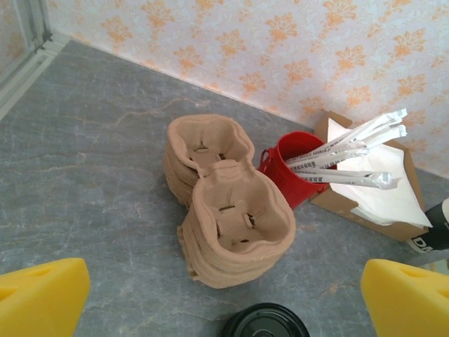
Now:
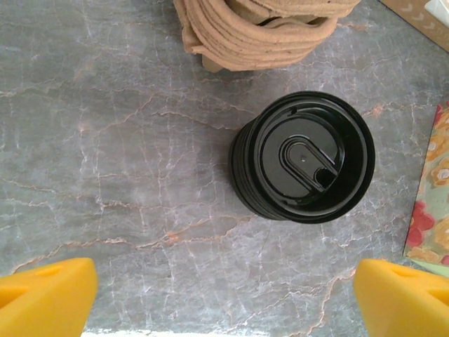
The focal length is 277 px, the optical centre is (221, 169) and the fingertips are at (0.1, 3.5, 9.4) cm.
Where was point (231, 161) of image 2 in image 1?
out of view
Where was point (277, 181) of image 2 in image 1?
out of view
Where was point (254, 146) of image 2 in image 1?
out of view
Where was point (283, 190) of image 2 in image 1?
out of view
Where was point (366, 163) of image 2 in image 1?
out of view
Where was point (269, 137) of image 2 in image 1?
[243, 331]
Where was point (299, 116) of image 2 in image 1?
[263, 315]
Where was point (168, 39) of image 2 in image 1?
[179, 259]
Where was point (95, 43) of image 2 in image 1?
[134, 269]
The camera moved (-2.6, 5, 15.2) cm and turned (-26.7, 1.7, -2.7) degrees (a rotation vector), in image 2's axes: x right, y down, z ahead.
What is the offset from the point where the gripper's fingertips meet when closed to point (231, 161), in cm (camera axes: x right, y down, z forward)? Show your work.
In image 1: out of view, so can't triangulate
Estimated depth ≈ 22.9 cm
Right of the camera = (x - centre x) · depth / focal length = (231 - 221) · 22.9 / 277 = 0.8 cm
Down from the camera = (y - centre y) · depth / focal length = (161 - 169) · 22.9 / 277 = -0.7 cm
Offset = (right, down, depth) - fingertips = (0.8, -0.7, 22.9) - (0.1, 3.5, 9.4) = (0.7, -4.2, 13.5) cm
If I closed now, would that point be between the fingertips? no
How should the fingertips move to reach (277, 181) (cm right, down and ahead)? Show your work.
In image 1: out of view, so can't triangulate
Estimated depth ≈ 20.3 cm
Right of the camera = (x - centre x) · depth / focal length = (277 - 221) · 20.3 / 277 = 4.1 cm
Down from the camera = (y - centre y) · depth / focal length = (181 - 169) · 20.3 / 277 = 0.9 cm
Offset = (right, down, depth) - fingertips = (4.1, 0.9, 20.3) - (0.1, 3.5, 9.4) = (4.0, -2.6, 10.9) cm
If I closed now, would that point be between the fingertips? no
